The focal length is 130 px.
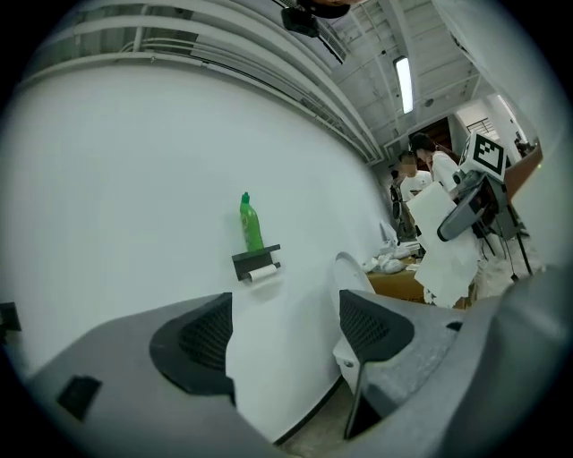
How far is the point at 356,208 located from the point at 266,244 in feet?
4.325

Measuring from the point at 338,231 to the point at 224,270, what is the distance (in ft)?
2.951

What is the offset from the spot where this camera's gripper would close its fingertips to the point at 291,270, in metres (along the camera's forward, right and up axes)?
(0.551, 0.009, -0.167)

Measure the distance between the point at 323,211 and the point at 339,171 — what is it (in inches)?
33.53

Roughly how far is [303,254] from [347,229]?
0.651 m

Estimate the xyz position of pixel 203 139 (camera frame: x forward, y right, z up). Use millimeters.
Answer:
(546, -428, 447)

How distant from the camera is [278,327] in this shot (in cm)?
51.9

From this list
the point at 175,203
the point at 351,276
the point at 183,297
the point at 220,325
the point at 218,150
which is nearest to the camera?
the point at 220,325

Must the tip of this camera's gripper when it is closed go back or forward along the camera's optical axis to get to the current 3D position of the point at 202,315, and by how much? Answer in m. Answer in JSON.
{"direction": "back", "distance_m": 0.061}

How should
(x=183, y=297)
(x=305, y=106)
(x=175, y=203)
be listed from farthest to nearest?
(x=305, y=106) → (x=175, y=203) → (x=183, y=297)

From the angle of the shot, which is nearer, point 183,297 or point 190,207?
point 183,297

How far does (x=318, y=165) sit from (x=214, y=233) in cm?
111.3

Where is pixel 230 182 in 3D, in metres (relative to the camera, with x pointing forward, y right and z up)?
(0.587, -0.270, 0.207)

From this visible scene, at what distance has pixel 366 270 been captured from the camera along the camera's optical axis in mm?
1036

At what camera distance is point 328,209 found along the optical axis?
1059mm

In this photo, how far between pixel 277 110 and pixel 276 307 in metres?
1.630

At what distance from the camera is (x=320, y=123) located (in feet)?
5.871

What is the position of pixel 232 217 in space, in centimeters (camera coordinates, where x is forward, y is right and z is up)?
(54.9, -23.8, 4.0)

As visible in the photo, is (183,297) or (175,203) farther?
(175,203)

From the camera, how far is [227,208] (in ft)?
1.796

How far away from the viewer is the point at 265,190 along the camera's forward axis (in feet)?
2.319

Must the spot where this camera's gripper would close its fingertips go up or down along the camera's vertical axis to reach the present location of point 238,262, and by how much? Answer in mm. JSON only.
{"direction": "down", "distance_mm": 89}

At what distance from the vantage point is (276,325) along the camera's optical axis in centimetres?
51.8

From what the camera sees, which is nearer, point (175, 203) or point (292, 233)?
point (175, 203)

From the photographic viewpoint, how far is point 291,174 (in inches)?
35.11

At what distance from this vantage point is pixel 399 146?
8.541 ft

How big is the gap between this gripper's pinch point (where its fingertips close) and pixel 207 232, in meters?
0.478
